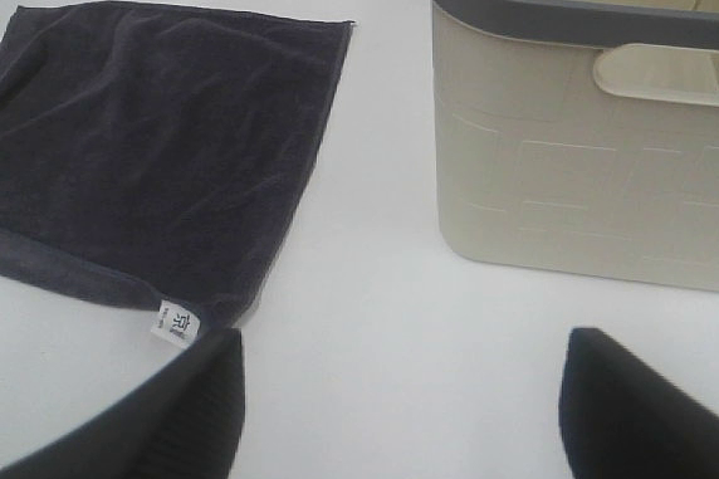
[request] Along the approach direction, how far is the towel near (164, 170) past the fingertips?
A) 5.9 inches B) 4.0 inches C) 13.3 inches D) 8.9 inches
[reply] C
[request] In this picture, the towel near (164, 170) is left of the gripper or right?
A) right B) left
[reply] B
